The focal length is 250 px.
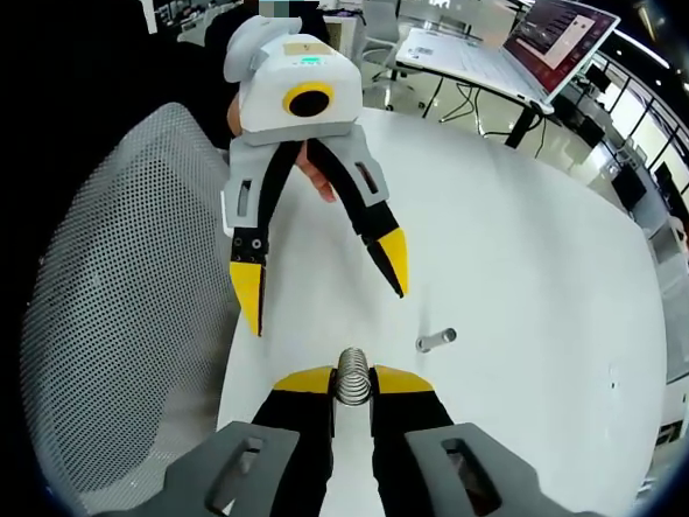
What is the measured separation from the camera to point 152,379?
14.6 centimetres

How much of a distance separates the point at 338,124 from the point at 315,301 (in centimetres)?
16.1

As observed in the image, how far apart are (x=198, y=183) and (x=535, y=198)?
0.504 metres

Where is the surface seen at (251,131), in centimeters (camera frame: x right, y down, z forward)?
(-5.6, -7.7, 12.8)

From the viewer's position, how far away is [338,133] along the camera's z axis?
6.21 inches

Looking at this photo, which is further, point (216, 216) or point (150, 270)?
point (216, 216)

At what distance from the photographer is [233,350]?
0.688 ft

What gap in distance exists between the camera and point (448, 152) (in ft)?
1.198

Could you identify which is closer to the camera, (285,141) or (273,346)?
(285,141)

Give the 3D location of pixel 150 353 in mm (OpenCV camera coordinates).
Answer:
(-164, 80, 150)

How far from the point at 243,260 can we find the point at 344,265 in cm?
13.0

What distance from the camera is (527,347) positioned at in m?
0.221

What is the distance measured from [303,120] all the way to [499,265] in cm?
27.7

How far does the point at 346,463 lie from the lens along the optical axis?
0.165 meters

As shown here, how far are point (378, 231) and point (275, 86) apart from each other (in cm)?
11.3

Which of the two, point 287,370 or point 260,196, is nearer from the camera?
point 260,196

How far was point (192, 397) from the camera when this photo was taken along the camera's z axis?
18.4cm

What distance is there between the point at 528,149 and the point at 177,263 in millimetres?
2694

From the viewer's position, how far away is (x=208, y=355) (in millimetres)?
212

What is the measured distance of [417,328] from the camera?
0.230m

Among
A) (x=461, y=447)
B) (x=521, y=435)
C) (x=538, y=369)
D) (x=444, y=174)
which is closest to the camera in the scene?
(x=461, y=447)

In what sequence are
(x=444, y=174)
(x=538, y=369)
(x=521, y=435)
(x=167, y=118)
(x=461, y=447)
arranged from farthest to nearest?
(x=444, y=174) > (x=538, y=369) > (x=521, y=435) > (x=167, y=118) > (x=461, y=447)

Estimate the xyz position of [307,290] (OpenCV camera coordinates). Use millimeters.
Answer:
(-37, 31, 242)
